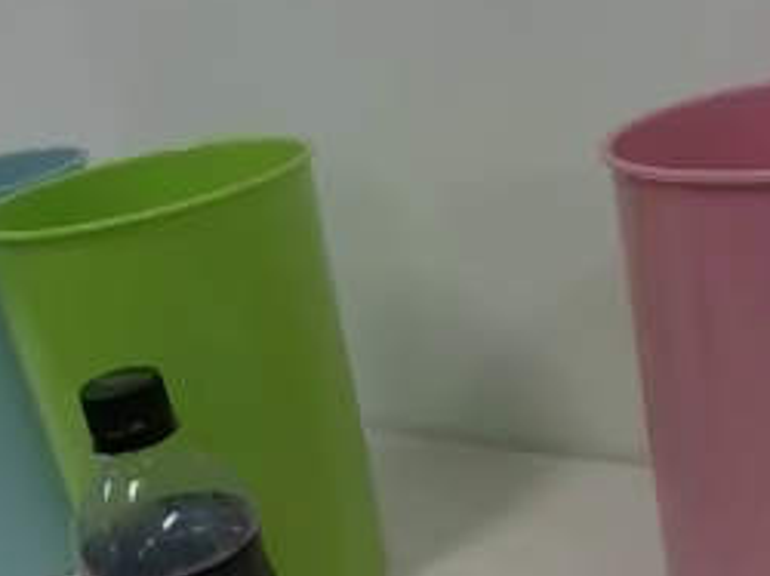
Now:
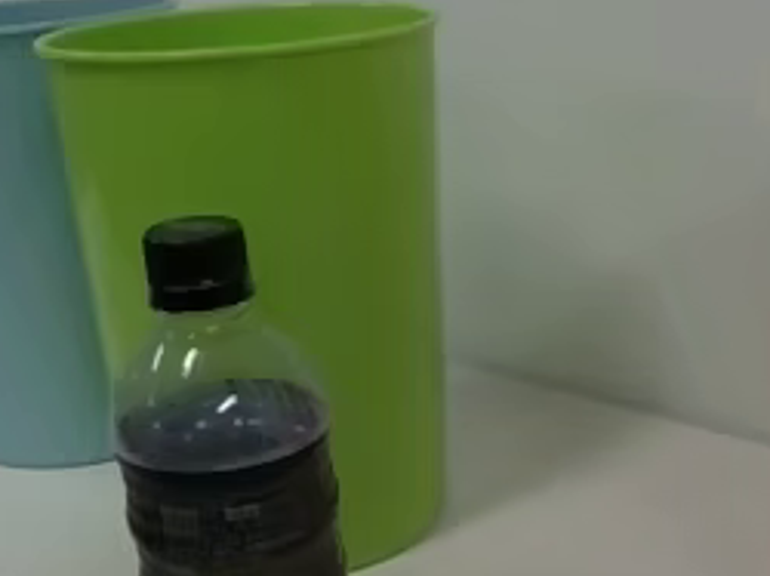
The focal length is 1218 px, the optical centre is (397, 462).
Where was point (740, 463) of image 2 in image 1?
[643, 493]
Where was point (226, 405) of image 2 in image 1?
[169, 521]
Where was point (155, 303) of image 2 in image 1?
[97, 448]
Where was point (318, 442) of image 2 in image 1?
[252, 542]
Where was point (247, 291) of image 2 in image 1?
[172, 426]
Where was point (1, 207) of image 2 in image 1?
out of view
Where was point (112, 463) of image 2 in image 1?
out of view
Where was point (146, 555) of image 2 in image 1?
out of view
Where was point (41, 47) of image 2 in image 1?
out of view
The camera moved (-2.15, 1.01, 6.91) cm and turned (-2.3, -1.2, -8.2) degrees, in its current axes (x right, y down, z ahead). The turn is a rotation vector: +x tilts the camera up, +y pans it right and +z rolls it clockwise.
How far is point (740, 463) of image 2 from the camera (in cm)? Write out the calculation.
Match in image 1: (643, 493)
Lens distortion: small
Corrected for the turn = (643, 493) rotated by (2.3, 1.2, 8.2) degrees = (666, 481)
Parallax in x = 666 − 740 = -74 px
Pixels from centre = 666 − 397 = 269 px
Depth = (focal length × move right − pixels from centre × move ahead) / parallax = (1218 × (-2.15) − 269 × 6.91) / (-74) = (-2618.7 − 1858.79) / (-74) = -4477.49 / (-74) = 60.5 cm
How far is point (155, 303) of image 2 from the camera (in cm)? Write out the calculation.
Match in image 1: (97, 448)
Lens distortion: small
Corrected for the turn = (97, 448) rotated by (2.3, 1.2, 8.2) degrees = (132, 359)
Parallax in y = 359 − 303 = 56 px
Pixels from centre = 359 − 462 = -103 px
Depth = (focal length × move down − pixels from centre × move ahead) / parallax = (1218 × 1.01 − (-103) × 6.91) / 56 = (1230.18 − (-711.73)) / 56 = 1941.91 / 56 = 34.7 cm
